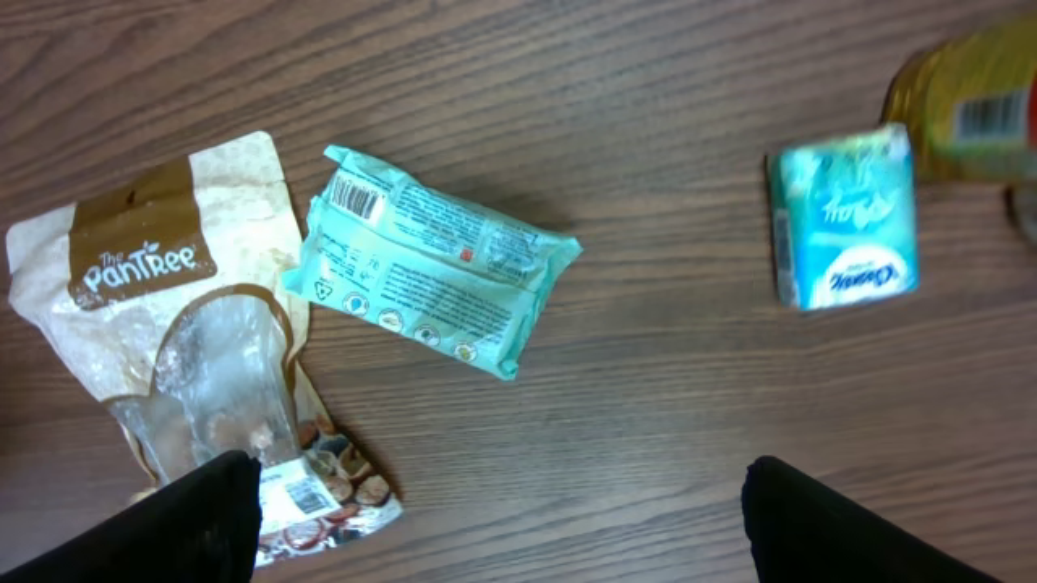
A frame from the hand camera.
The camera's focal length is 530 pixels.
**Question:** I'm curious how wide the packet seen at (x=423, y=264) is.
**Answer:** 6.8 cm

**Question:** I'm wondering how far the packet seen at (x=423, y=264) is from the barcode label seen at (x=992, y=115).
**Answer:** 22.9 cm

**Question:** real length of the packet seen at (x=423, y=264)?
**Answer:** 12.4 cm

**Question:** How far is the barcode label seen at (x=992, y=115) from me, looking through this camera?
**Answer:** 18.9 cm

